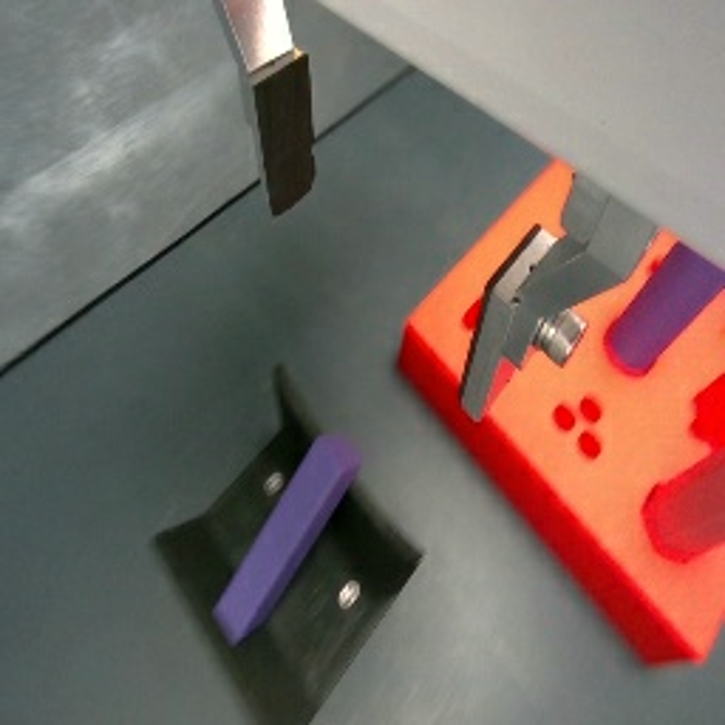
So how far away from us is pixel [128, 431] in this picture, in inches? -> approximately 12.8 in
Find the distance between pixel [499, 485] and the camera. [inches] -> approximately 12.7 in
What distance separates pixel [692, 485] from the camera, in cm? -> approximately 23.9 cm
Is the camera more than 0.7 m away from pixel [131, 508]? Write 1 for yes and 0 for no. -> 0
